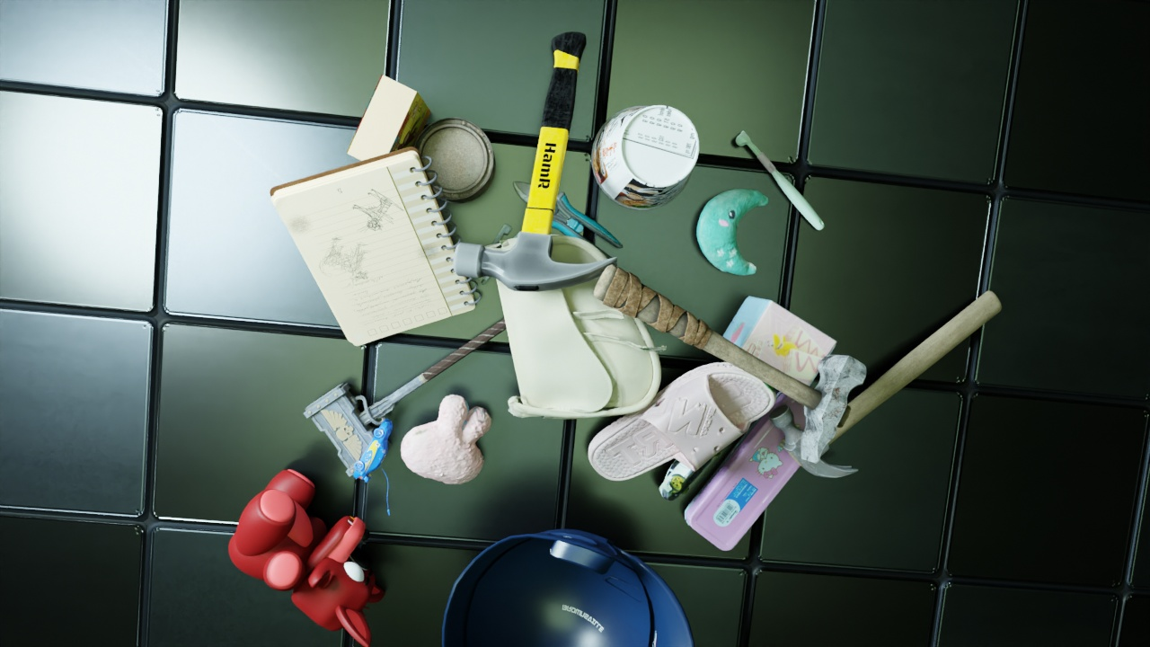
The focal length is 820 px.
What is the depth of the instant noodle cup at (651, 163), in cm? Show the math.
Edges: (590, 156), (698, 156)
Real size across the view ≈ 12.2 cm
Size in pixels = 698 − 590 = 108 px
Depth = focal length × real size / size in pixels = 820 × 12.2 / 108 = 92.6 cm
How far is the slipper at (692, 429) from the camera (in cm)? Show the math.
Edges: (605, 479), (753, 376)
Real size across the view ≈ 21.0 cm
Size in pixels = √((753 − 605)² + (479 − 376)²) = 180 px
Depth = focal length × real size / size in pixels = 820 × 21.0 / 180 = 95.7 cm
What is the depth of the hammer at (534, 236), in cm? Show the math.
Edges: (558, 34), (589, 281)
Real size across the view ≈ 27.6 cm
Size in pixels = √((589 − 558)² + (281 − 34)²) = 249 px
Depth = focal length × real size / size in pixels = 820 × 27.6 / 249 = 90.9 cm
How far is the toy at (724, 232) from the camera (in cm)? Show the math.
Edges: (734, 188), (734, 274)
Real size across the view ≈ 10.4 cm
Size in pixels = 274 − 188 = 86 px
Depth = focal length × real size / size in pixels = 820 × 10.4 / 86 = 99.2 cm
